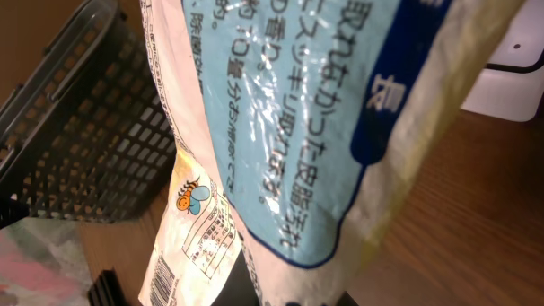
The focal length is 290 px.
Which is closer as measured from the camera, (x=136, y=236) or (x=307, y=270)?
(x=307, y=270)

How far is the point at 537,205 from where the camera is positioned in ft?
0.96

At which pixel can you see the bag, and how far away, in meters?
[284, 124], 0.060 meters

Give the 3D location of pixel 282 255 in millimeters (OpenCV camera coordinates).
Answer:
(2, 23, 67)

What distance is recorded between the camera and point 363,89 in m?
0.05

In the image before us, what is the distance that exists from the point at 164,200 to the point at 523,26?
25.01 inches

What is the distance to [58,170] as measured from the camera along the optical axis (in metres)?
0.48

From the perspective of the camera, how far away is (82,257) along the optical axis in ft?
3.21

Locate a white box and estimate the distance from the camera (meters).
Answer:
(526, 70), 0.286 meters

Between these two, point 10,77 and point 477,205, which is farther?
point 10,77

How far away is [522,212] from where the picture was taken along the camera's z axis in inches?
11.71

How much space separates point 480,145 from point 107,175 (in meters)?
0.59

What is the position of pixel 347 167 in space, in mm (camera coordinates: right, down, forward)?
(15, 3, 59)

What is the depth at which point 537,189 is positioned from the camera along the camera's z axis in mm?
298

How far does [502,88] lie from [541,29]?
0.195 ft

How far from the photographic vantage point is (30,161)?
445mm

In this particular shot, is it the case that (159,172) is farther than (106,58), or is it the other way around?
(159,172)

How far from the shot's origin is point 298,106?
0.06 meters

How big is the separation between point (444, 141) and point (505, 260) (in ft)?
0.48
